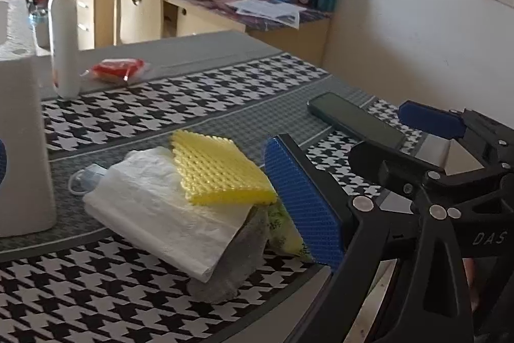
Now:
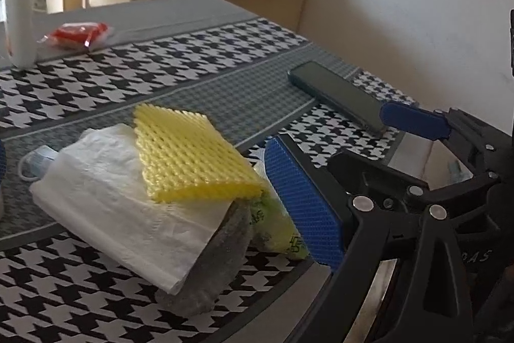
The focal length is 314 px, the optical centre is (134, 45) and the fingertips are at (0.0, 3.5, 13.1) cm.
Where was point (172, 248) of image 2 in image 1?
[203, 242]
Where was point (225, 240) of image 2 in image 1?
[247, 237]
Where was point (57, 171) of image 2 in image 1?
[107, 184]
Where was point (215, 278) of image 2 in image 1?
[238, 270]
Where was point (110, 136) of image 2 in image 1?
[151, 155]
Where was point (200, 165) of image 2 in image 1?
[227, 176]
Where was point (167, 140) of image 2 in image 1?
[200, 157]
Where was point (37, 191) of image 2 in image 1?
[90, 200]
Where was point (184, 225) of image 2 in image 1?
[214, 224]
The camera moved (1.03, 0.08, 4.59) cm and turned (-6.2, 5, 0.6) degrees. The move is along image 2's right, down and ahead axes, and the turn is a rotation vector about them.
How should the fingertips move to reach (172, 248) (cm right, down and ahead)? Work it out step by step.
In image 1: (203, 242)
Lens distortion: too large to triangulate
Estimated depth: about 14.0 cm
Right of the camera: about 2.0 cm
Down from the camera: about 10.7 cm
Offset = (right, down, depth) - fingertips = (2.0, 10.7, 14.0) - (0.0, 3.5, 13.1) = (2.0, 7.2, 0.9) cm
Would closing now pinch that exact spot? no
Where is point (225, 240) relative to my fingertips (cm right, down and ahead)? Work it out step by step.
In image 1: (247, 237)
Lens distortion: too large to triangulate
Estimated depth: about 14.2 cm
Right of the camera: about 5.0 cm
Down from the camera: about 10.6 cm
Offset = (right, down, depth) - fingertips = (5.0, 10.6, 14.2) - (0.0, 3.5, 13.1) = (5.0, 7.1, 1.1) cm
Would closing now pinch that exact spot? no
